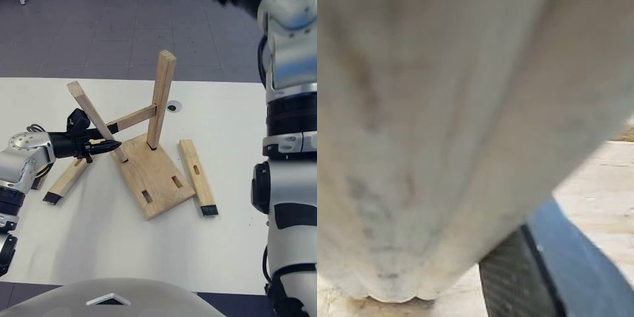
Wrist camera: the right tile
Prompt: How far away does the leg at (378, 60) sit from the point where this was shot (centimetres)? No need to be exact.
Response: 3 cm

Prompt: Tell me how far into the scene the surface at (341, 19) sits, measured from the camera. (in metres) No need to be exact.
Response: 0.03 m

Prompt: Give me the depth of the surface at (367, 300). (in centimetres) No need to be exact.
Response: 10 cm

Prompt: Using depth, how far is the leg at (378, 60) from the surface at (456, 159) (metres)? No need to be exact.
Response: 0.02 m

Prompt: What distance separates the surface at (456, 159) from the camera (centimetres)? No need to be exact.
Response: 5 cm

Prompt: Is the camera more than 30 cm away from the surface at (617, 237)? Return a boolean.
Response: false

